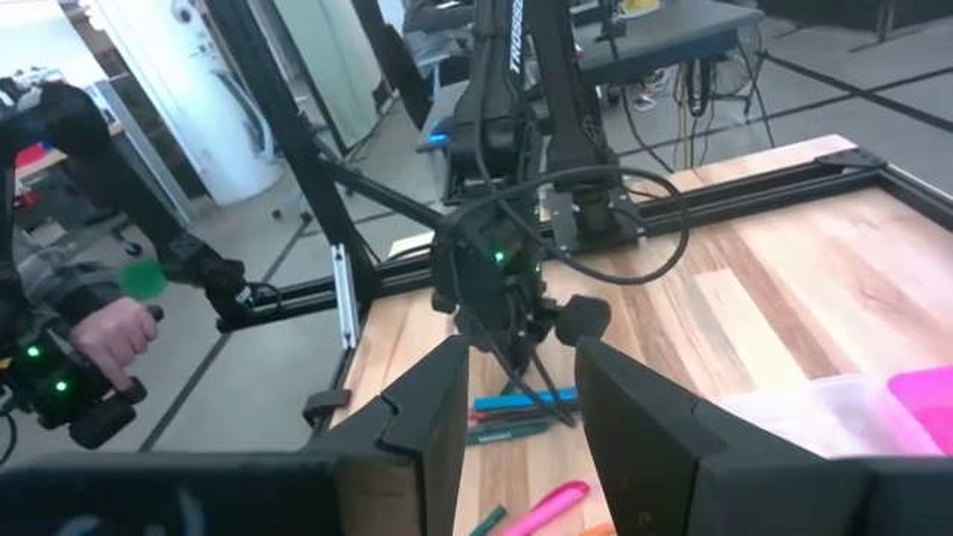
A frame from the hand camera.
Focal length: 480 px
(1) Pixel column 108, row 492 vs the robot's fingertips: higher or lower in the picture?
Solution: Pixel column 108, row 492 is lower in the picture.
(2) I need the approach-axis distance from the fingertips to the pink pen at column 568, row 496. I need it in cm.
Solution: Around 21.4 cm to go.
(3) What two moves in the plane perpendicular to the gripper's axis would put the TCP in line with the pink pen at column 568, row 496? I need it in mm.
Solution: You'd move 65 mm to the right and 261 mm down.
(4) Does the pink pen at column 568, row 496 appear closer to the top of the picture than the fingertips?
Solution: No.
